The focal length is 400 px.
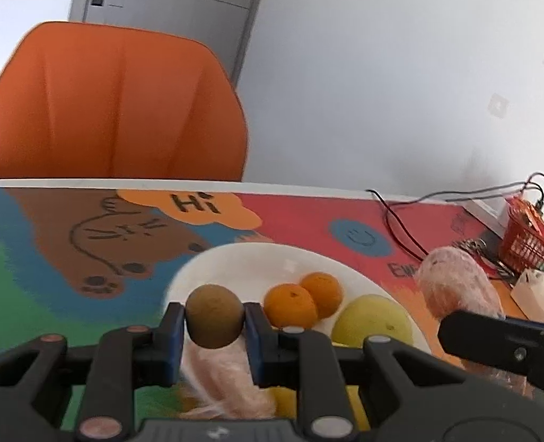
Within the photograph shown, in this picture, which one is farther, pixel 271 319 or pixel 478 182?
pixel 478 182

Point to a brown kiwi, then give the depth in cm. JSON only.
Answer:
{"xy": [214, 316], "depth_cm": 13.3}

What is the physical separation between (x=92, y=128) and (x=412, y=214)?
0.579 m

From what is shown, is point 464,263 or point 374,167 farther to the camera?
point 374,167

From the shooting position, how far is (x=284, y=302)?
0.281m

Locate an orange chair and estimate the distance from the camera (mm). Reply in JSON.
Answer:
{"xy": [115, 104], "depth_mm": 645}

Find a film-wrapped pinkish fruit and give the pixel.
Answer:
(227, 387)

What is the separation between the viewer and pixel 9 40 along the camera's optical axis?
1.263 meters

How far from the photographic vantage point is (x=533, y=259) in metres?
0.585

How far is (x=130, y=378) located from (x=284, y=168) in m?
1.560

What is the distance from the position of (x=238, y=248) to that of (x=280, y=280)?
0.046 m

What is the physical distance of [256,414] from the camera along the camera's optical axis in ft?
0.609

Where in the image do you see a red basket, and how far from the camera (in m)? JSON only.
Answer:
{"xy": [534, 236], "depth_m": 0.566}

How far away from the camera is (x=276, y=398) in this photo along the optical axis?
0.664ft

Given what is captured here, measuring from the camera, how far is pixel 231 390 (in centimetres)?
19.3

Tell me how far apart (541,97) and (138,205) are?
2.969 ft

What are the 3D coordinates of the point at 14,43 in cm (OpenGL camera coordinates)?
(-106.7, 76.9, -128.2)

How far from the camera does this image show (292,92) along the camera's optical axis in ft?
5.097

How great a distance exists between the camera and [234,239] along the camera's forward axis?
41.0 centimetres

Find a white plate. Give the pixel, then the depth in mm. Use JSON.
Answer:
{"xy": [248, 263], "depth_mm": 322}

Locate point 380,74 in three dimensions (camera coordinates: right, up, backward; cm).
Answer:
(35.8, 46.3, -117.1)

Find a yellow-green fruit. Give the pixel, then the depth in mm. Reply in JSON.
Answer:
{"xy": [372, 320], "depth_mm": 255}

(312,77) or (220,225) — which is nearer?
(220,225)
